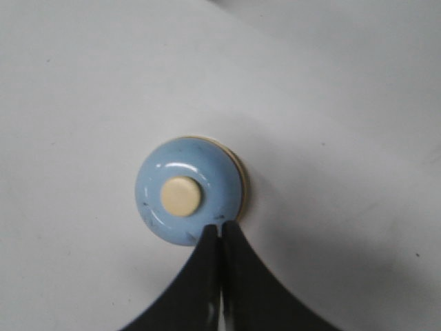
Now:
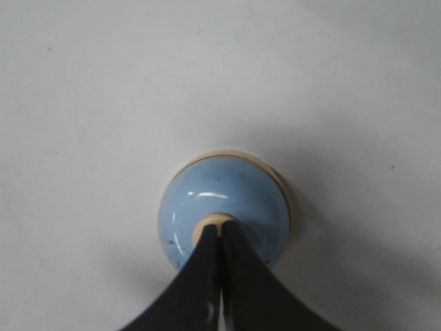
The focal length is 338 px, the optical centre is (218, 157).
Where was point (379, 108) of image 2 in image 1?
[314, 100]
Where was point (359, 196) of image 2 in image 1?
[301, 171]
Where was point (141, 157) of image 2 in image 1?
[123, 143]
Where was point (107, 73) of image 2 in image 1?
[96, 74]
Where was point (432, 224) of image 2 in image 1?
[361, 194]
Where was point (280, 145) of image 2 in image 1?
[236, 131]
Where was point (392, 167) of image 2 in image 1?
[326, 148]
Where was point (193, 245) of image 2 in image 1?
[161, 202]
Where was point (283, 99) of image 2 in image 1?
[238, 94]
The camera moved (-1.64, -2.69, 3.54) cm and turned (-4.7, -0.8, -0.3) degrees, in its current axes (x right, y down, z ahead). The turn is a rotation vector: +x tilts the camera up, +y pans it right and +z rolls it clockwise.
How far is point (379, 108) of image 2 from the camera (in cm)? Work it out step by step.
Match in image 1: (314, 100)
Lens distortion: small
Corrected for the turn = (314, 100) rotated by (4.7, 0.8, 0.3) degrees = (321, 71)
Disparity in x = 321 − 379 = -58 px
Pixels from centre = 321 − 218 = 103 px
Depth = (focal length × move right − pixels from centre × move ahead) ÷ disparity = (338 × (-1.64) − 103 × 3.54) ÷ (-58) = (-554.32 − 364.62) ÷ (-58) = -918.94 ÷ (-58) = 15.8 cm
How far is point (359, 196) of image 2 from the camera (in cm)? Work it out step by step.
Match in image 1: (301, 171)
Lens distortion: small
Corrected for the turn = (301, 171) rotated by (4.7, 0.8, 0.3) degrees = (306, 144)
Disparity in x = 306 − 359 = -53 px
Pixels from centre = 306 − 218 = 88 px
Depth = (focal length × move right − pixels from centre × move ahead) ÷ disparity = (338 × (-1.64) − 88 × 3.54) ÷ (-53) = (-554.32 − 311.52) ÷ (-53) = -865.84 ÷ (-53) = 16.3 cm
